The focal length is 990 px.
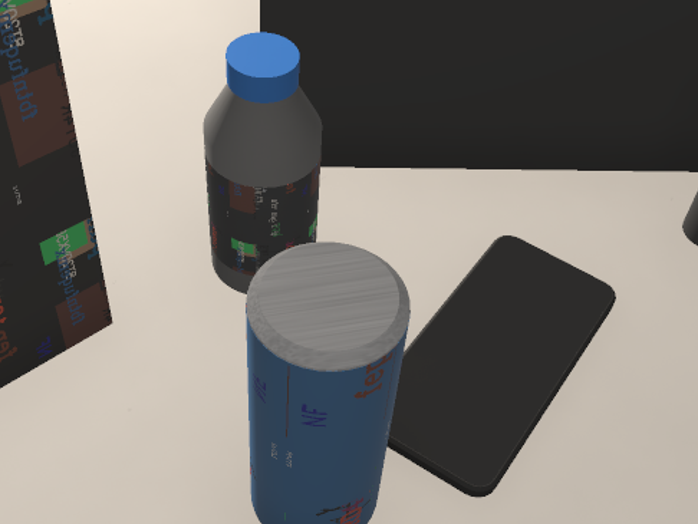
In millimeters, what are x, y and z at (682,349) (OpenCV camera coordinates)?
(165, 43, 482)

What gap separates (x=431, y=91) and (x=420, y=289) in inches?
4.09

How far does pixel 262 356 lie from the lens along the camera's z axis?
0.315 m

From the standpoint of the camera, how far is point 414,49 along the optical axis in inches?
19.45

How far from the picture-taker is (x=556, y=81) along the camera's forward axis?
514 millimetres

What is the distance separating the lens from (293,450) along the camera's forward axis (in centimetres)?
34.2

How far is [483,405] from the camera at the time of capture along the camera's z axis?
1.454 feet

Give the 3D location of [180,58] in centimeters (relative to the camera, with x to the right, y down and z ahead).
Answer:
(-10.1, -12.2, 60.5)

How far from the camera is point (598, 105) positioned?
1.730 ft

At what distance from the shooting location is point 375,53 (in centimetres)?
49.5

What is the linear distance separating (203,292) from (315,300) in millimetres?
182

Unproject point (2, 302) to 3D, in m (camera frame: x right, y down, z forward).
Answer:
(-0.141, 0.016, 0.411)

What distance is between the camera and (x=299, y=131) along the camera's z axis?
424 mm

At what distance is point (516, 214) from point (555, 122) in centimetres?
5.4

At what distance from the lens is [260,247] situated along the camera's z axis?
0.461 metres
